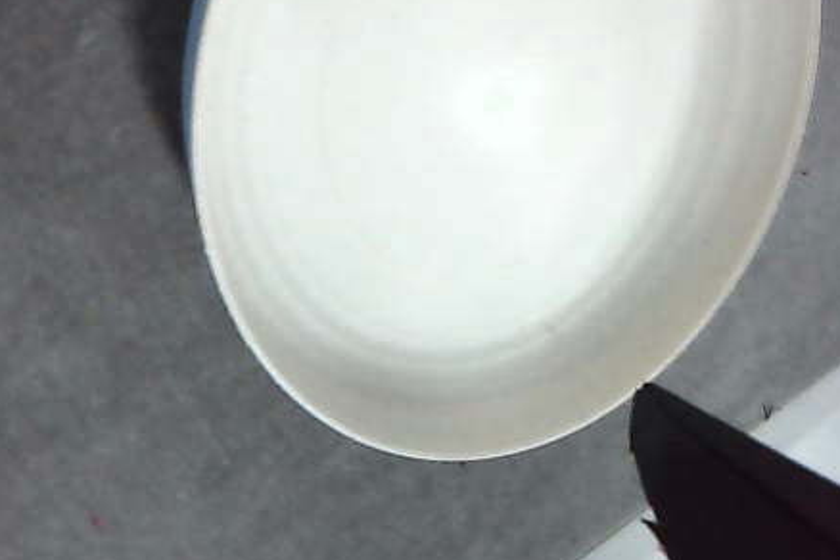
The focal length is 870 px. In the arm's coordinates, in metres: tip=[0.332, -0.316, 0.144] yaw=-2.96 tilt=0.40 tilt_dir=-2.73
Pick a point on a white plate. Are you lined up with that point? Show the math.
White plate: pixel (505, 20)
Where the gripper would land: (144, 204)
Gap right in the picture ~ 0.102 m
Gap up in the picture ~ 0.045 m
Picture right, in the arm's axes = (cos(yaw), sin(yaw)) = (cos(-2.96), sin(-2.96)) = (-0.984, -0.181)
Picture up, in the arm's axes = (-sin(yaw), cos(yaw)) = (0.181, -0.984)
Move = gap right * picture right + gap up * picture up = 0.102 * (-0.984, -0.181) + 0.045 * (0.181, -0.984) = (-0.092, -0.063) m
Target = tip + move = (0.332, -0.316) + (-0.092, -0.063) = (0.240, -0.379) m
Length of the move = sqrt((-0.092)**2 + (-0.063)**2) = 0.112 m
Lined up (within 0.02 m)? 0.112 >= 0.02, so no
